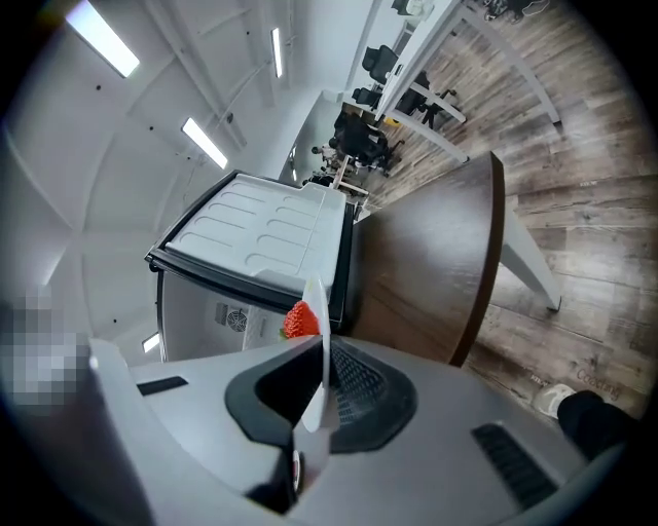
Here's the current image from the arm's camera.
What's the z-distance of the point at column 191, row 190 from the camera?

234.6 centimeters

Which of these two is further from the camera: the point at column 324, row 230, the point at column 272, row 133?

the point at column 272, row 133

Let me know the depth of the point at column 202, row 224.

31.5 centimeters

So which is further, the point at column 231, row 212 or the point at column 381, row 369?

the point at column 231, row 212

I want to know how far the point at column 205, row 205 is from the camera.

35.0 centimeters

